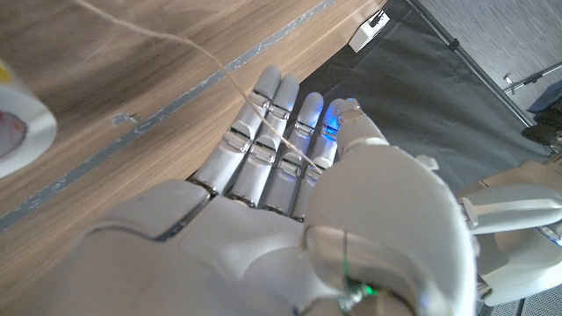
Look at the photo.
<question>camera to the surface at (401, 47) distance pls
Answer in centimetres. Answer in JSON.</question>
<answer>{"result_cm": 75.1}</answer>
<question>Guess how far the surface at (213, 35) is from the lens. Answer in centimetres. Answer in JSON.</question>
<answer>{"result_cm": 19.4}</answer>
<question>How far back from the lens is the surface at (481, 205) in centimetres? Answer in JSON.</question>
<answer>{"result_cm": 13.7}</answer>
<question>Which is at less depth: the surface at (479, 70) or the surface at (74, 12)? Answer in JSON.</question>
<answer>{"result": "surface at (74, 12)"}</answer>
<question>Measure the straight-line distance from the surface at (74, 12) to the surface at (91, 142). Answer in centimetres. Answer in JSON.</question>
<answer>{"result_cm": 11.0}</answer>
<question>Quick one: depth of the surface at (449, 92) in centimetres? Answer in JSON.</question>
<answer>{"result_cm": 74.4}</answer>
<question>The surface at (479, 70) to the surface at (449, 92), how far in centimetres? Answer in JSON.</question>
<answer>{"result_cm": 15.9}</answer>
<question>Work out how far the surface at (91, 142) is from the camera's viewpoint. Answer in centimetres. Answer in JSON.</question>
<answer>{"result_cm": 17.7}</answer>
